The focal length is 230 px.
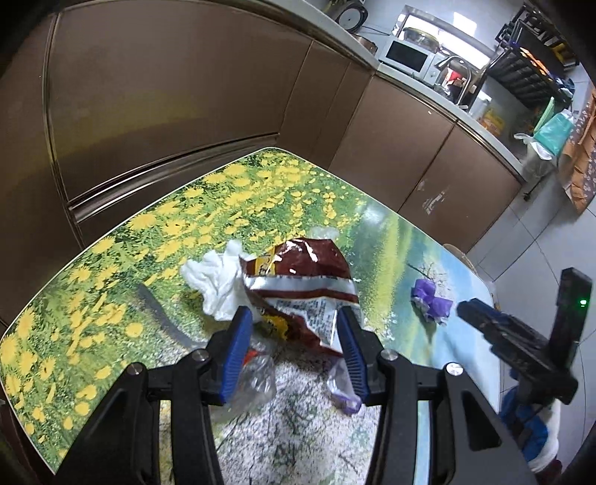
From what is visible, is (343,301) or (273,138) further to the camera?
(273,138)

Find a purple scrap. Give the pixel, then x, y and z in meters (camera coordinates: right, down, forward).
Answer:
(345, 388), at (0.040, 0.110, 0.158)

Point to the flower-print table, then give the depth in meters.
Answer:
[149, 239], 0.209 meters

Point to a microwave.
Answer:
(404, 56)

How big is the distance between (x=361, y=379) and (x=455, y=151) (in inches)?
44.08

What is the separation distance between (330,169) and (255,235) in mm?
1057

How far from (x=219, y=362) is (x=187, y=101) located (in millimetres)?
405

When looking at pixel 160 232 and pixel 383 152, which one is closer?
pixel 160 232

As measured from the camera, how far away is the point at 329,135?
0.913 m

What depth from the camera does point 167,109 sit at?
279 mm

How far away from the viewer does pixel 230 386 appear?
2.55 inches

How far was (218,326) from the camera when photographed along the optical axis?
178 millimetres

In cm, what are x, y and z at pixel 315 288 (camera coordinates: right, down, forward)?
(1.5, 2.7, 16.2)

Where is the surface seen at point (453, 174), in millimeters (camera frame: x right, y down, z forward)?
(743, -358, 843)

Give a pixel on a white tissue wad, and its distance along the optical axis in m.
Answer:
(212, 280), 0.161 m

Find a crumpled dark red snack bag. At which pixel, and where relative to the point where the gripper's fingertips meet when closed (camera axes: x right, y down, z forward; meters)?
(298, 276), offset (0.002, -0.017, 0.026)

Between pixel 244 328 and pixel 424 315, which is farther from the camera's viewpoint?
pixel 424 315

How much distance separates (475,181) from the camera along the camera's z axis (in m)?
0.787

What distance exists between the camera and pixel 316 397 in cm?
16.1

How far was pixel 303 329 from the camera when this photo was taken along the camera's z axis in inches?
6.24

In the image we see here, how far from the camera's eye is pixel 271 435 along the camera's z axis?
13.0 cm

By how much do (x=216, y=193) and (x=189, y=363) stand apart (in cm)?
26.3
